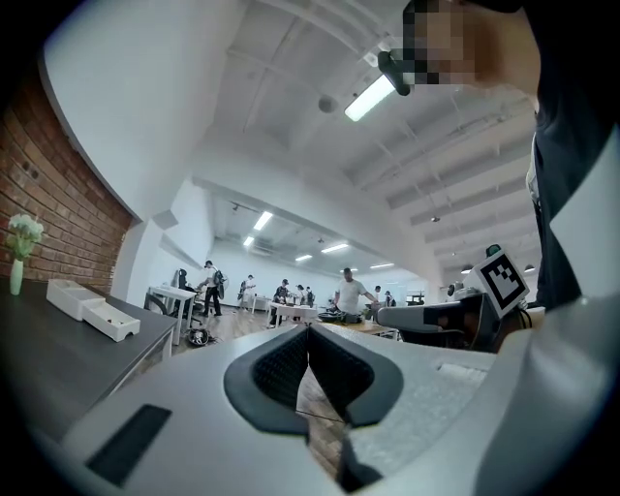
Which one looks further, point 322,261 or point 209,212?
point 322,261

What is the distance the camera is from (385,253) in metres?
3.158

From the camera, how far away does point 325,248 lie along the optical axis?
17.559 ft

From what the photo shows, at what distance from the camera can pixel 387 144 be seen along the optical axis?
1.888m

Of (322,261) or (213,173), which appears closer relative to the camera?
(213,173)

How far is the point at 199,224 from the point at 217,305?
2441 mm

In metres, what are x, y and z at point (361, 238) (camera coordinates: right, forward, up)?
(1.013, 2.741, 0.231)

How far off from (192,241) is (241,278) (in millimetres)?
2985

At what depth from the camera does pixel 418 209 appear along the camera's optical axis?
346.3 cm

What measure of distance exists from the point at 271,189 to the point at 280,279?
14.116 feet

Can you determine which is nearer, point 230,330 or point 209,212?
point 230,330

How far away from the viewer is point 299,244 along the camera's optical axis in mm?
5670

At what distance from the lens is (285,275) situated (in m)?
5.693

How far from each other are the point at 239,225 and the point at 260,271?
1972 mm

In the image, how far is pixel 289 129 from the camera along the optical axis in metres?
1.877

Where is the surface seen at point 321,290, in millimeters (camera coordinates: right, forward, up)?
(455, 5748, -1600)

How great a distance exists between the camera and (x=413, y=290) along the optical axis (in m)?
4.958
